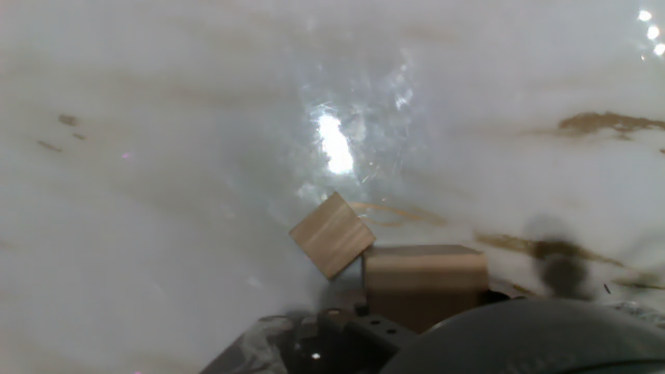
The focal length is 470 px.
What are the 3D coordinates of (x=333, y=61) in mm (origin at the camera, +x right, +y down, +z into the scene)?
(-3, -68, 251)

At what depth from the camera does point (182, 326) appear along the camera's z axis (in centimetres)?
24.4

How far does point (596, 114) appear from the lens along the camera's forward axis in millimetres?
249

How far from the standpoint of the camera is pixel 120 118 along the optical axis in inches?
9.81

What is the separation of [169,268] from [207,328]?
0.04 m

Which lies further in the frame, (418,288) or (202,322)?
(202,322)

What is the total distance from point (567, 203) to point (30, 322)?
28.6cm

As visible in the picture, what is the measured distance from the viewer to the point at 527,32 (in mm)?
251

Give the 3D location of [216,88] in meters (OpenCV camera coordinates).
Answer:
(-0.065, -0.054, 0.250)

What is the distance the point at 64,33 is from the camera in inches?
9.87

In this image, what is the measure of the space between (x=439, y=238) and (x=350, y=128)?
2.93 inches

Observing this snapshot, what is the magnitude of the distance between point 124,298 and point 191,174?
0.07 m

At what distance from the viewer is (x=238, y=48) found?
251 millimetres

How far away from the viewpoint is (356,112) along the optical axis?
25.0 centimetres

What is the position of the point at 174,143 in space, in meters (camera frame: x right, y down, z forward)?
(-0.087, -0.024, 0.249)

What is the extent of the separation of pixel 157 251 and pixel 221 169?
5.4cm

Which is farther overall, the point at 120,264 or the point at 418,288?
the point at 120,264

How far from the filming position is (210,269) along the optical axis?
0.805ft

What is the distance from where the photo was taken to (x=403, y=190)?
24.8 centimetres

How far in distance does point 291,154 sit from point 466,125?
0.09 m
